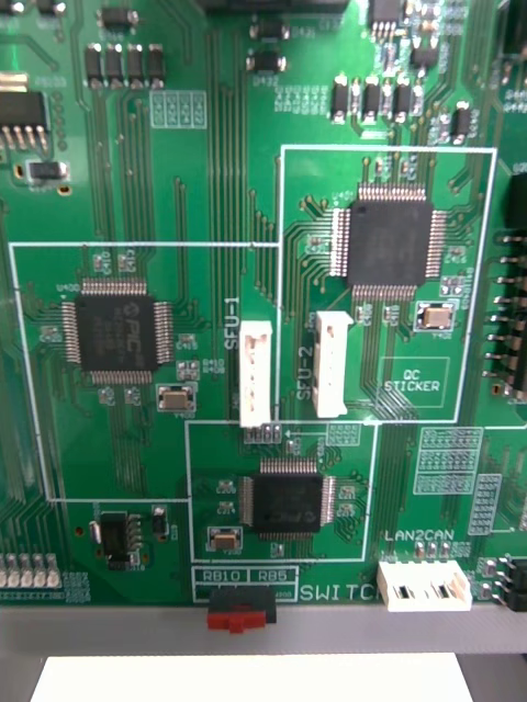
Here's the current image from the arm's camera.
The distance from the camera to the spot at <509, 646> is 72 millimetres.
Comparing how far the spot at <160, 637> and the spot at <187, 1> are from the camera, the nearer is the spot at <187, 1>.
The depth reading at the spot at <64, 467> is 60 millimetres.
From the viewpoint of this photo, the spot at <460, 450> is 61 millimetres away.
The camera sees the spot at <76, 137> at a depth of 49 millimetres.
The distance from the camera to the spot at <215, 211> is 51 millimetres.
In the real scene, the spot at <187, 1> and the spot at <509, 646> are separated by 103 millimetres, point to point.
